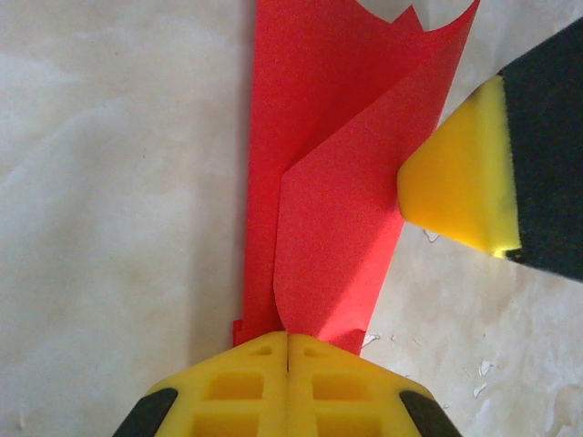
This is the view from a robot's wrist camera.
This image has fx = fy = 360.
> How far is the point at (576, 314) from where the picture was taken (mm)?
About 224 mm
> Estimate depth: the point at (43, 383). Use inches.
About 2.7 in
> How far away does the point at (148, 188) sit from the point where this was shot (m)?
About 0.080 m
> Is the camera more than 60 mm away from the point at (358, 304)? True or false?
True
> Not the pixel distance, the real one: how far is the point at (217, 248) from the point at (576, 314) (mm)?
About 247 mm
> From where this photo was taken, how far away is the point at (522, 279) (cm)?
About 18.3 cm
